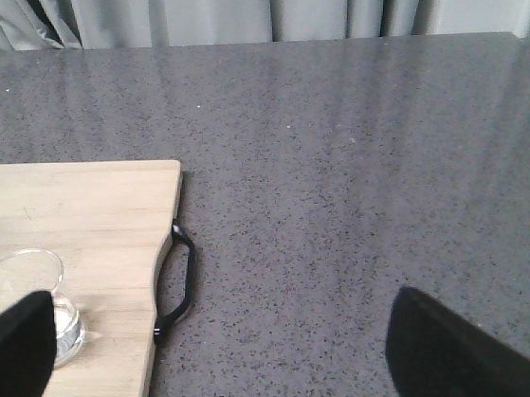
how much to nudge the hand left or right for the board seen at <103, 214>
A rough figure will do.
left 10 cm
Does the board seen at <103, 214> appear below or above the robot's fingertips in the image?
above
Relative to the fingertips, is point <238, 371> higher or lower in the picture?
lower
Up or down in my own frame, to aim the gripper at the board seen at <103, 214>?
down
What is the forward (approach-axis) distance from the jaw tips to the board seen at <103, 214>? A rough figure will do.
27 cm
